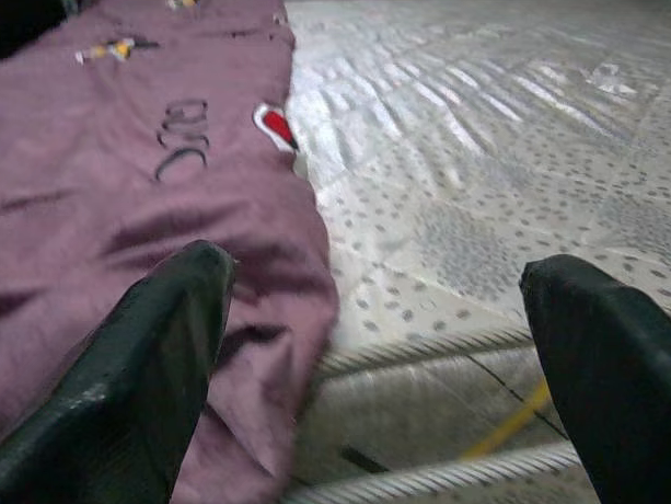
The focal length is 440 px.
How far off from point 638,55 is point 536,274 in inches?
35.70

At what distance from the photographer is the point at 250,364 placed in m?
0.17

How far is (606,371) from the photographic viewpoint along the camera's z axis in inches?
2.74

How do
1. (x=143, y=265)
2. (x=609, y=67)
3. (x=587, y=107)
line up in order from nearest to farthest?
1. (x=143, y=265)
2. (x=587, y=107)
3. (x=609, y=67)

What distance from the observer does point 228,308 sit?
102mm

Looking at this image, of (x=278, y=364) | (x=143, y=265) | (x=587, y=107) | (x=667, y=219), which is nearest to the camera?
(x=278, y=364)

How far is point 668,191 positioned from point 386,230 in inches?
10.22

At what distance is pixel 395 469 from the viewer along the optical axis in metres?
0.24

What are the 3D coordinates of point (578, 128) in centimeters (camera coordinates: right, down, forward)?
(27.8, -14.1, 49.4)

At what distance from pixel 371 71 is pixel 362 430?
599mm

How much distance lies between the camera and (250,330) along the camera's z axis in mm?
179

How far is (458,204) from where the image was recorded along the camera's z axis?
365 mm

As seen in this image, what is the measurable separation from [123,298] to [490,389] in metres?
0.21

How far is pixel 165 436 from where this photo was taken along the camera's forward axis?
2.71 inches

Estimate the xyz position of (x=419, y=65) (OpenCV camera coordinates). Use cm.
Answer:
(13.9, -30.6, 71.5)

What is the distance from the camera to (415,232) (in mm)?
331

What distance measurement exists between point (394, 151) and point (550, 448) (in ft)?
0.97

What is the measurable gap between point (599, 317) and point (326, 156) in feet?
1.27

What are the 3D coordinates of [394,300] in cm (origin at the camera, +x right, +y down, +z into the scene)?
(3.7, 3.0, 26.9)

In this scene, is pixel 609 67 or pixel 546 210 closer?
pixel 546 210

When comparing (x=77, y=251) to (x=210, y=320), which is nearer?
(x=210, y=320)

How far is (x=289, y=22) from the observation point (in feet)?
3.42

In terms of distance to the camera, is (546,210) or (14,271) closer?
(14,271)
